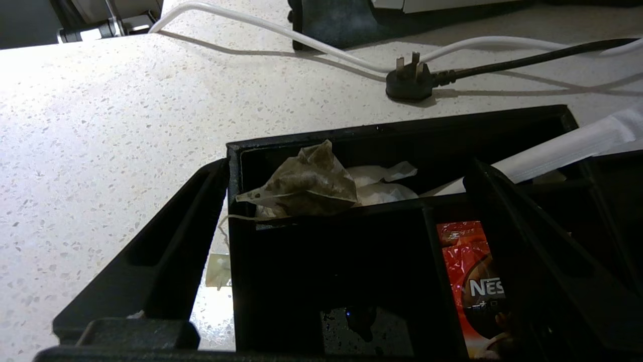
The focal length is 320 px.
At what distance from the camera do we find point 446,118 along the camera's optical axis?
153 millimetres

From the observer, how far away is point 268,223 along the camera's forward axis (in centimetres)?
13.1

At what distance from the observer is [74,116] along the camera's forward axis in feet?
0.91

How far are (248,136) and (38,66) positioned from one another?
0.789 ft

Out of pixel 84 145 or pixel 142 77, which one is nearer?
pixel 84 145

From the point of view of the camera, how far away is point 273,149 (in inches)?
5.55

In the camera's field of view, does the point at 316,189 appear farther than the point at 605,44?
No

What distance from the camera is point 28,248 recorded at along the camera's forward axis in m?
0.21

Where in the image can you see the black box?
(351, 281)

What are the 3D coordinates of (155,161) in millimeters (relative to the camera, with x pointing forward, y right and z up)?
(250, -129, 17)

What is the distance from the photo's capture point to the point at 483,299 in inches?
5.83

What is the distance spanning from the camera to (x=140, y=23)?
49.56 inches

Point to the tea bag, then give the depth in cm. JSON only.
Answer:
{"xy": [301, 183], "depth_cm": 12.2}

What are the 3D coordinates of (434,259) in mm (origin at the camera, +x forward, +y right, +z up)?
(128, 45, -30)

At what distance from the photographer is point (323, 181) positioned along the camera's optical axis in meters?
0.12

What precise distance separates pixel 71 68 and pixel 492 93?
1.327 feet

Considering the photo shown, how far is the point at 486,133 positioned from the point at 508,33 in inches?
9.47

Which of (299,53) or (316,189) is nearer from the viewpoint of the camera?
(316,189)

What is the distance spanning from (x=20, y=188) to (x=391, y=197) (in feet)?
0.90
